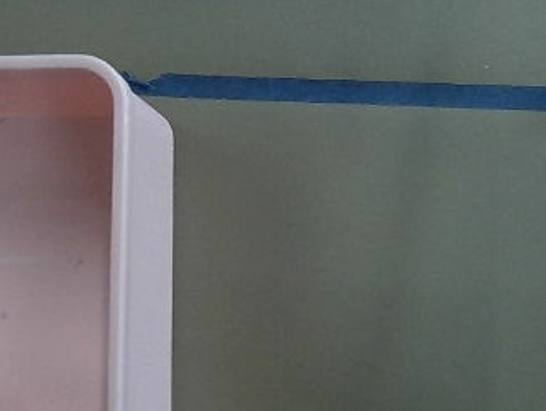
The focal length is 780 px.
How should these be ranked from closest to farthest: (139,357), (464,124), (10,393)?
(139,357), (464,124), (10,393)

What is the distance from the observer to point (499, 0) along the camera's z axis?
320mm

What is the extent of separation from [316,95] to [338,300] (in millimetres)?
87

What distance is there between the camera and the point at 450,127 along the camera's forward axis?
324 mm

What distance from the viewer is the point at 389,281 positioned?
33.0 cm

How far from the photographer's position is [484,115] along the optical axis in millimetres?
323

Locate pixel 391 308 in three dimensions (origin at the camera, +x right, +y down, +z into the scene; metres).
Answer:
(0.050, 0.043, 0.331)

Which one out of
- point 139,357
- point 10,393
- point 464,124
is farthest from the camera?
point 10,393

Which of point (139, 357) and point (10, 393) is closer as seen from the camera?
point (139, 357)

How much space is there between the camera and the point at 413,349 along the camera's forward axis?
331 mm

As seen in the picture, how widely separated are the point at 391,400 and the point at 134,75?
0.575ft

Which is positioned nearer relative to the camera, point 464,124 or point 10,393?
point 464,124

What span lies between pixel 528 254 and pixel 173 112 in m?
0.161

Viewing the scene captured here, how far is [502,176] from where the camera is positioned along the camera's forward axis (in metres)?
0.323

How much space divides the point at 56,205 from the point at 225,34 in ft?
0.338

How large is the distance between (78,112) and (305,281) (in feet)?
0.385

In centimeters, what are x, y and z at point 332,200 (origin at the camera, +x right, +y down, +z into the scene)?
(2.5, -0.2, 33.1)

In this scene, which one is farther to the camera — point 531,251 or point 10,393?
point 10,393

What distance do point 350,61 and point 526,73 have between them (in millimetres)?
73

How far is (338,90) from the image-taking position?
32.8 cm

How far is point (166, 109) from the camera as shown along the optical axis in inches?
13.19

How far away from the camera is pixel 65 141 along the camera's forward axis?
336 millimetres

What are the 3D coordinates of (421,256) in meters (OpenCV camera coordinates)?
(0.062, 0.021, 0.328)
